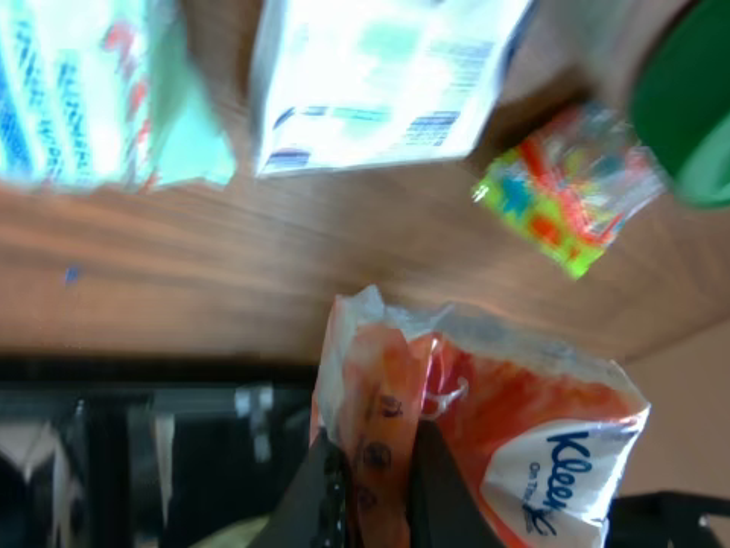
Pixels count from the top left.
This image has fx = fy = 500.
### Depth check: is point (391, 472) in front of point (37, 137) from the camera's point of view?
Yes.

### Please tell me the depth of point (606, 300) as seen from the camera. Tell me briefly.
The depth is 18.1 inches.

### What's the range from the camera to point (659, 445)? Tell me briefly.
I'd estimate 30.4 inches.

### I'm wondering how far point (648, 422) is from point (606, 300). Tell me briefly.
Best guess: 17.9 inches.

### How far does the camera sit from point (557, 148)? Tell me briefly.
Roughly 7.8 inches.

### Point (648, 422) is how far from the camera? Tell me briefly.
Close to 30.9 inches.

